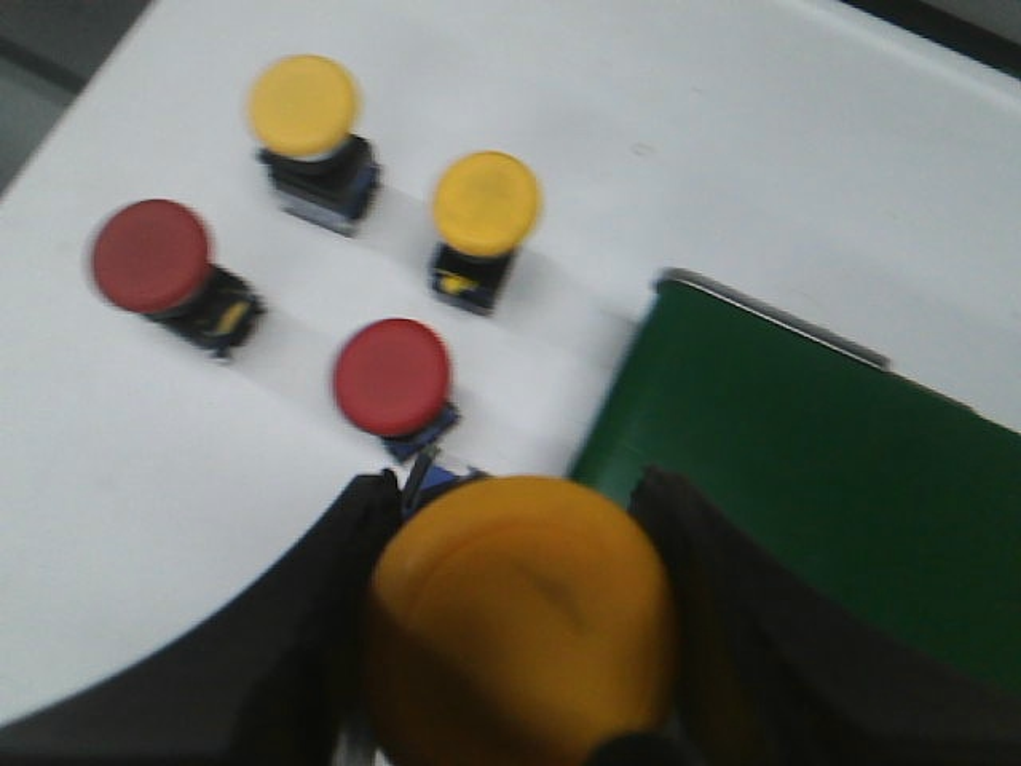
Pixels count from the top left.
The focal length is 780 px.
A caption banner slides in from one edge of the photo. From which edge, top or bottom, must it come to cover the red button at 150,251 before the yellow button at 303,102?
bottom
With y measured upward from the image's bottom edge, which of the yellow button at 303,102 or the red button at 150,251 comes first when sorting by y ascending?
the red button
